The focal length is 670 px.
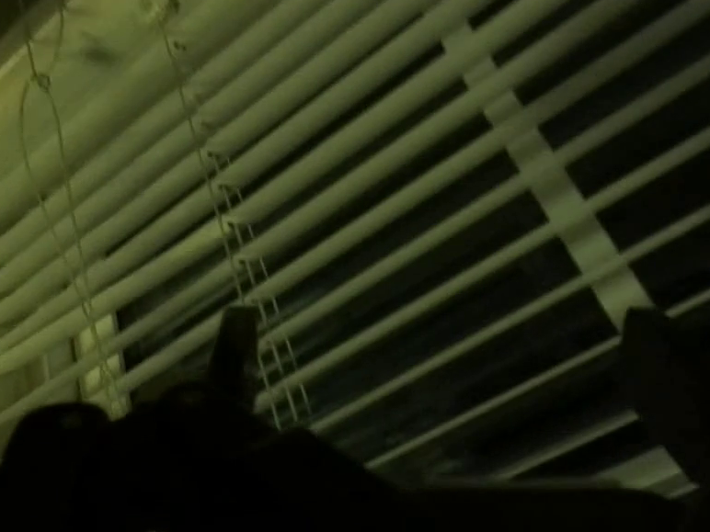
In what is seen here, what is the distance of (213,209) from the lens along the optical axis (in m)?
0.370

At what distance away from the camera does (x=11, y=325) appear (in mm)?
419

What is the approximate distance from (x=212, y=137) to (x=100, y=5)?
0.339 ft

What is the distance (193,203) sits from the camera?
369 mm

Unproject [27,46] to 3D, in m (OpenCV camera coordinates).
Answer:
(-0.193, -0.130, 0.385)

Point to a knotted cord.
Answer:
(40, 81)

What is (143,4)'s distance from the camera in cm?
38.4

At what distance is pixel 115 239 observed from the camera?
1.278 ft

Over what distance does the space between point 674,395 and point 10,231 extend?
409mm

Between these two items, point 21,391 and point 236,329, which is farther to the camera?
point 21,391

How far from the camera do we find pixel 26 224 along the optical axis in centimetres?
42.3

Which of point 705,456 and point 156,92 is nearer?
point 705,456

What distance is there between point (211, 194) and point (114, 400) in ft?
0.412

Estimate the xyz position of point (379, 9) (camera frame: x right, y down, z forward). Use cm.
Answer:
(1.2, -13.1, 34.6)

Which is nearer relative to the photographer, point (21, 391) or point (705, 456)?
point (705, 456)

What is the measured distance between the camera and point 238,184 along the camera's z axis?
1.185 feet

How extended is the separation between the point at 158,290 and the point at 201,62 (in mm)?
135

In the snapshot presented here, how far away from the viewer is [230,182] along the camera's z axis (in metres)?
0.362
